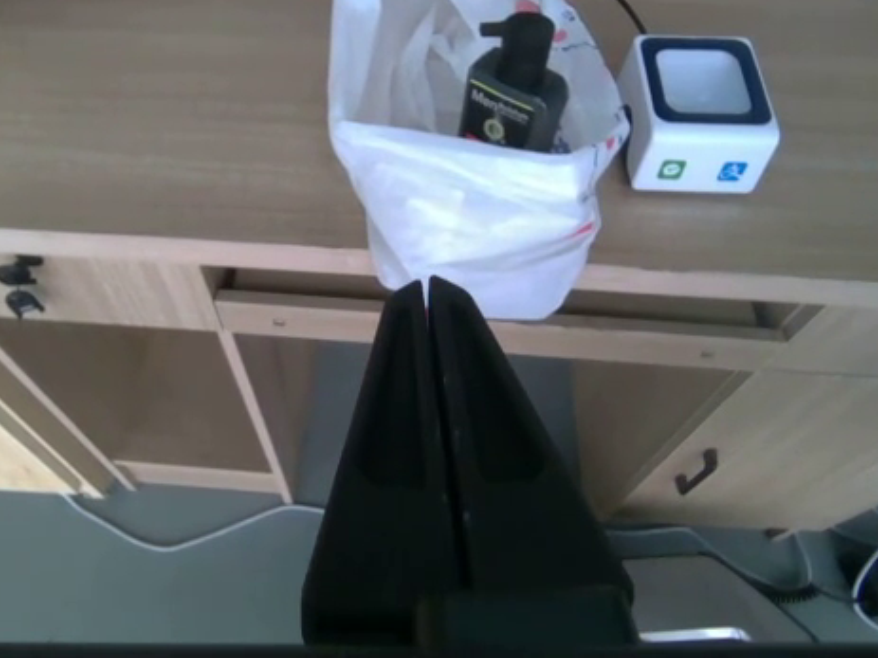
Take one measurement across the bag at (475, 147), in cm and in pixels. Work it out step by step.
True span: about 17.2 cm
Endpoints: (332, 147), (621, 147)
Span in the image = 621 - 332 = 289 px
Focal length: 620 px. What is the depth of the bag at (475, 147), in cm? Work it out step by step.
Depth = focal length * true span / span in the image = 620 * 17.2 / 289 = 36.9 cm
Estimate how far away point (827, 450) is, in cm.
67.1
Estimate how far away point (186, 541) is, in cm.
99.9
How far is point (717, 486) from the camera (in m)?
0.782
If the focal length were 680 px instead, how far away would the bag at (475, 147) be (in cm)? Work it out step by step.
Depth = focal length * true span / span in the image = 680 * 17.2 / 289 = 40.5 cm
